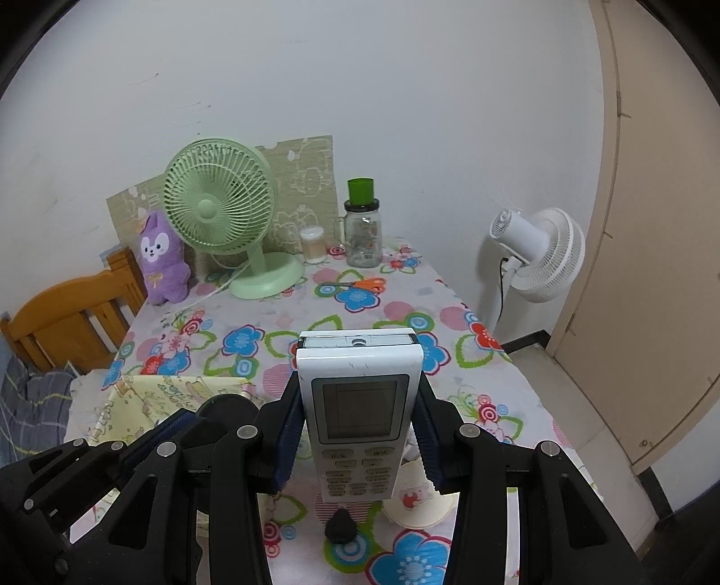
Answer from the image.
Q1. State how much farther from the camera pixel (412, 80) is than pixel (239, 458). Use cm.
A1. approx. 41.9 cm

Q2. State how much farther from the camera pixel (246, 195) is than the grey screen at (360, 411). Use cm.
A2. approx. 27.8 cm

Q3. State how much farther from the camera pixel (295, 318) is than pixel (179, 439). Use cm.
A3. approx. 38.3 cm

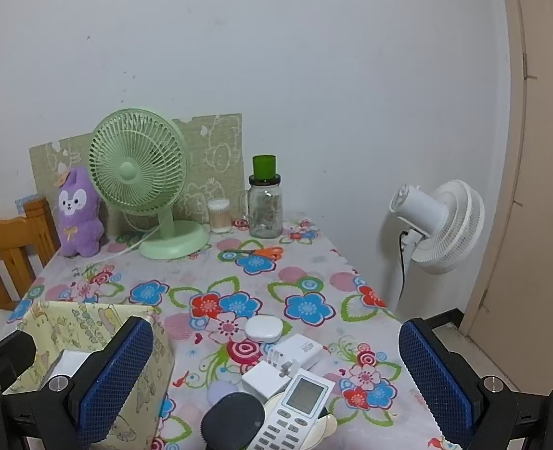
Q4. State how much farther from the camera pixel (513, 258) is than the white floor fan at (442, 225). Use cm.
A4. approx. 20.0 cm

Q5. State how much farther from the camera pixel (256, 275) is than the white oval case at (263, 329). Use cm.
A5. approx. 15.5 cm

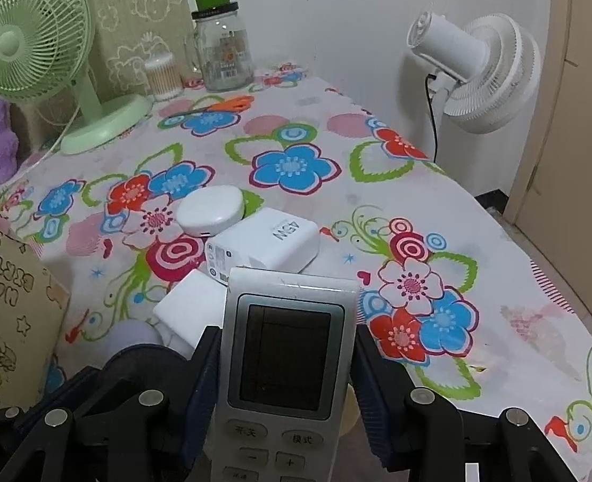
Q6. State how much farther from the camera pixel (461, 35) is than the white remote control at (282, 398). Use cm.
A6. approx. 38.7 cm

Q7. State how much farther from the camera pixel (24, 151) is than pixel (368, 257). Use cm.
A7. approx. 27.7 cm

